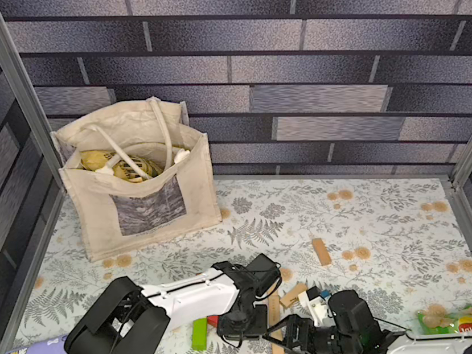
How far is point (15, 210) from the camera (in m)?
1.018
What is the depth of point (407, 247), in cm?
108.4
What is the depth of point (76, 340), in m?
0.519
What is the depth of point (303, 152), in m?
1.216
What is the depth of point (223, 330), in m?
0.834
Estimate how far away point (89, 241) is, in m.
1.011
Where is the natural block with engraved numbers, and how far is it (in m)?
(275, 306), 0.961 m
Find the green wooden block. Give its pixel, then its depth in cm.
(200, 326), 91.4 cm
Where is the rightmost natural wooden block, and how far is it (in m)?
(321, 250), 1.072 m
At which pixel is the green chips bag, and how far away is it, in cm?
(434, 319), 88.0 cm
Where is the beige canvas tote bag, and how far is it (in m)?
(135, 173), 0.912 m
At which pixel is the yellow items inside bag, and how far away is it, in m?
(92, 160), 0.923 m
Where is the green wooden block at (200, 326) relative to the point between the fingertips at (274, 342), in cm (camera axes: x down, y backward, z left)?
-2.1, -4.4, 16.2
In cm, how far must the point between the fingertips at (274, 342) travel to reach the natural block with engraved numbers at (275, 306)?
10.7
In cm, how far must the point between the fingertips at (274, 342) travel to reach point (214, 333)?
14.6
